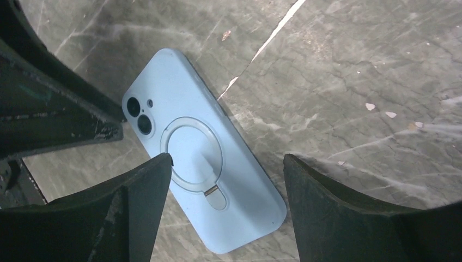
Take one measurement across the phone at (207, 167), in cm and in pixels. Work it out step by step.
Real size ≈ 14.9 cm
Edges: (142, 70), (255, 239)
Size in the image = sqrt((255 - 142)^2 + (239 - 70)^2) = 203 px
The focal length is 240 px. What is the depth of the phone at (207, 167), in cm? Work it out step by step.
Depth = focal length * real size / size in the image = 240 * 14.9 / 203 = 17.6 cm
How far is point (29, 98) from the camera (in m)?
0.140
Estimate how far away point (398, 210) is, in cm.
6.3
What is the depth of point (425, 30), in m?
0.112
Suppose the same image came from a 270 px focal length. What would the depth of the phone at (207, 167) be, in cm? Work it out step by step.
Depth = focal length * real size / size in the image = 270 * 14.9 / 203 = 19.8 cm
